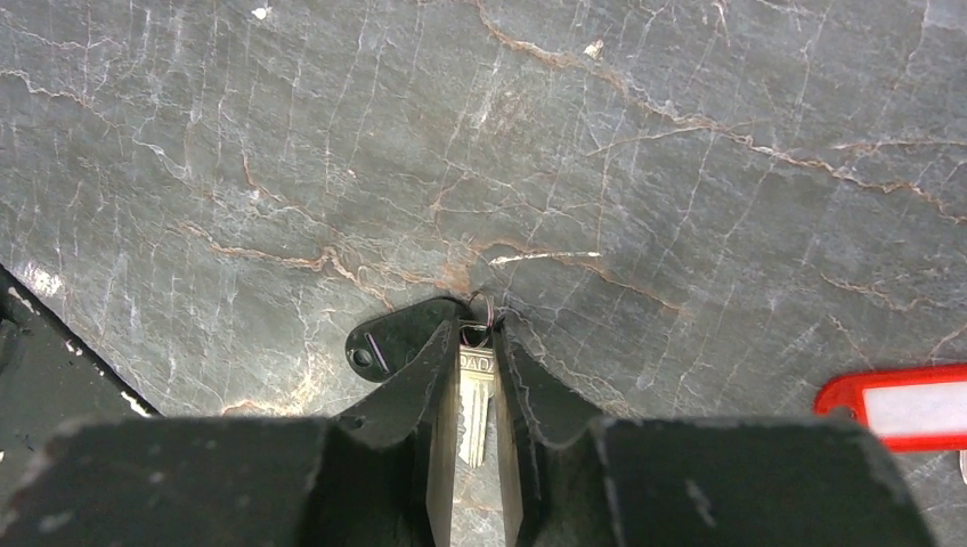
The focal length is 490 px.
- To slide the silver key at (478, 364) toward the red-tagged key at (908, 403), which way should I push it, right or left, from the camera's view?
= right
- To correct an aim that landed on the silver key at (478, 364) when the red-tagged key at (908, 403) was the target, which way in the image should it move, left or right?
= right
